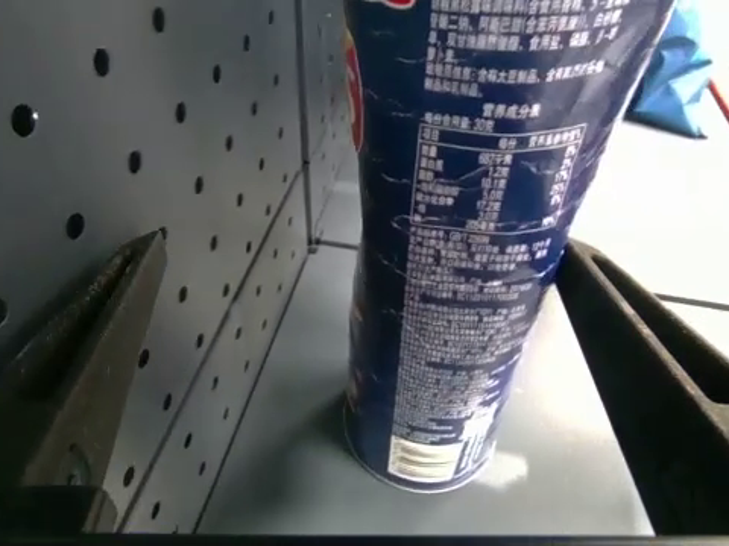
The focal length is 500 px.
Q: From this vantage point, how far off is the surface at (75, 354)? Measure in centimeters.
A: 8.3 centimeters
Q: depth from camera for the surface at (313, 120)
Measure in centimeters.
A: 27.9 centimeters
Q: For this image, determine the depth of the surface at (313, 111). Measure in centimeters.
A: 27.5 centimeters
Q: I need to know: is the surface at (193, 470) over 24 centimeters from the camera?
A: no
